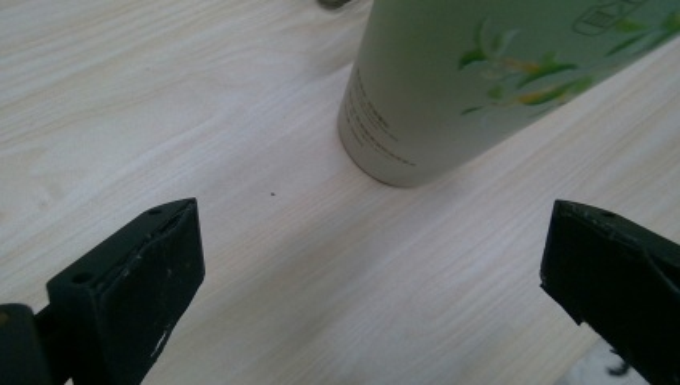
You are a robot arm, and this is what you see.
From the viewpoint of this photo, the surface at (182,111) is 19.6cm away.
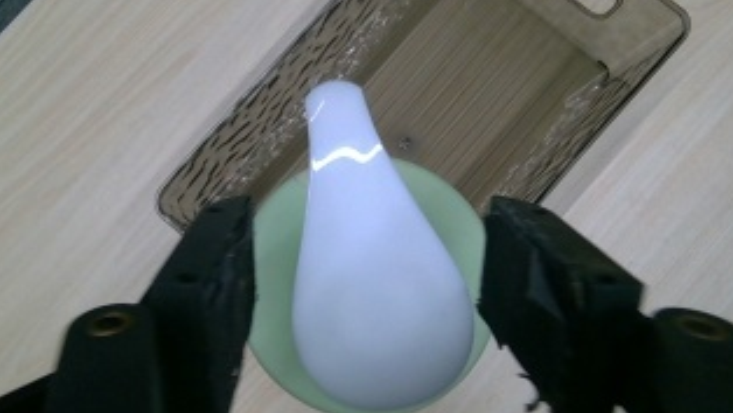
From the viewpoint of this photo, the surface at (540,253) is 8.7cm away.
